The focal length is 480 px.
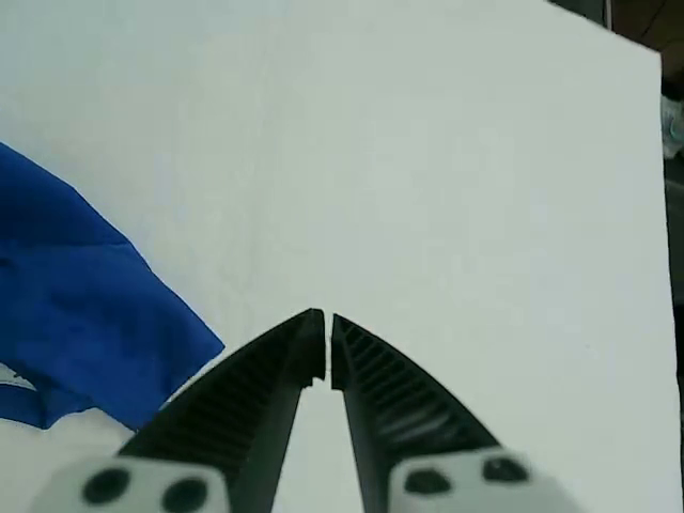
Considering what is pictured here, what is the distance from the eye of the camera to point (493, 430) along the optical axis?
0.335 meters

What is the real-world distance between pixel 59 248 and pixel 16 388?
0.072 m

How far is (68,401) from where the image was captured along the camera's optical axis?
24.3cm

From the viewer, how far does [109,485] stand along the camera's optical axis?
7.2 cm

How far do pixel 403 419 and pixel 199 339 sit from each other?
0.196 meters

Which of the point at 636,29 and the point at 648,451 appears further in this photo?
the point at 636,29

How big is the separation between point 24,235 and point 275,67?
0.588 ft

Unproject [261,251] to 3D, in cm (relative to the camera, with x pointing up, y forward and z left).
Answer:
(0.3, 29.5, 5.6)

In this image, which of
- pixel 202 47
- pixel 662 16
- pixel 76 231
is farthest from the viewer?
pixel 662 16

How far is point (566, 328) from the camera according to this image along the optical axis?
372mm

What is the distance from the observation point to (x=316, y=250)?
1.013ft

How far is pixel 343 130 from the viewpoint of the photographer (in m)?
0.331

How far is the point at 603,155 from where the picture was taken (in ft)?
1.374

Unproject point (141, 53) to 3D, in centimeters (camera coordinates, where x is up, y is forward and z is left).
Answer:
(12.2, 29.0, 12.6)

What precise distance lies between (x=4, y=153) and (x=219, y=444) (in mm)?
237

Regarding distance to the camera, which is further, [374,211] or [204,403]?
[374,211]

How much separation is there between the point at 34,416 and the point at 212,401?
198 millimetres

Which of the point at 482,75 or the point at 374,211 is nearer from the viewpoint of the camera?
the point at 374,211

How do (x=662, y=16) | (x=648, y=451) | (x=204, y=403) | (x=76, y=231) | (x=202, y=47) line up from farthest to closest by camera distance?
1. (x=662, y=16)
2. (x=648, y=451)
3. (x=202, y=47)
4. (x=76, y=231)
5. (x=204, y=403)

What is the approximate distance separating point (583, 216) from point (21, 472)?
0.411 metres

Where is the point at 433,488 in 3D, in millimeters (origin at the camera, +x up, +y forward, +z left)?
(-36, 75, -12)

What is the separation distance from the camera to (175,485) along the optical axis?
73 mm

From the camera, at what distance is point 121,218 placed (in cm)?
26.9
